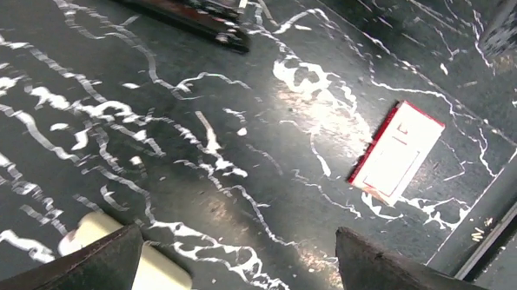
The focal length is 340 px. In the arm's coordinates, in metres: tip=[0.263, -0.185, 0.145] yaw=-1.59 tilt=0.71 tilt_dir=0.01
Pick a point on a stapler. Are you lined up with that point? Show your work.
Stapler: at (207, 5)
Where the gripper would land if lowered vertically: (241, 188)
Offset right in the image ≈ -0.026 m
Offset up in the image ≈ 0.134 m
Image right, in the arm's axes = (cos(yaw), sin(yaw)) = (cos(-1.59), sin(-1.59)) = (-0.019, -1.000)
Image up, in the arm's axes = (-sin(yaw), cos(yaw)) = (1.000, -0.019)
Move = offset right × image right + offset up × image up = -0.026 × (-0.019, -1.000) + 0.134 × (1.000, -0.019) = (0.134, 0.023) m
New position = tip + move = (0.263, -0.185) + (0.134, 0.023) = (0.397, -0.162) m
Distance to move = √(0.134² + 0.023²) = 0.136 m
Lined up (within 0.02 m)? 0.136 ≥ 0.02, so no
